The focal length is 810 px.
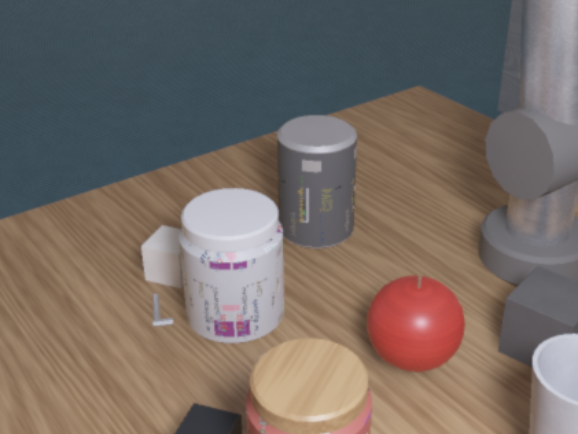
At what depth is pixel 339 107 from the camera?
2.767 metres

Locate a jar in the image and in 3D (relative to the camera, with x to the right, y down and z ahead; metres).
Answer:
(232, 265), at (-0.043, 0.037, 0.617)

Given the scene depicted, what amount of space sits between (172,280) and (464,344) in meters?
0.261

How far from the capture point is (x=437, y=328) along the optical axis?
59.3 centimetres

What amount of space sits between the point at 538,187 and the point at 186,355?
0.319m

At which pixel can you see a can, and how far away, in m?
(316,180), 0.735 m

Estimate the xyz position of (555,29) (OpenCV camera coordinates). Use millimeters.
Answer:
(208, -146, 625)

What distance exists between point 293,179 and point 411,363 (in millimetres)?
218

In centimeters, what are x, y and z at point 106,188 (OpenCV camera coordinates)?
(-19.6, -3.0, 88.2)

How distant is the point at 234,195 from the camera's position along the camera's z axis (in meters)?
0.660

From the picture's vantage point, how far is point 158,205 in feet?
2.795

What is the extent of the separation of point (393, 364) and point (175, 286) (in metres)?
0.220

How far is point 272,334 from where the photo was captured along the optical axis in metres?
0.675

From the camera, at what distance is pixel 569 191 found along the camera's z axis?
68.9 centimetres

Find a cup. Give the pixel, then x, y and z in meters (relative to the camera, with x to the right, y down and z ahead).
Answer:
(574, 427), at (0.171, 0.126, 0.481)

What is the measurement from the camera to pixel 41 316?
0.699 m

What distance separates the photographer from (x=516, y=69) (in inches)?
102.38
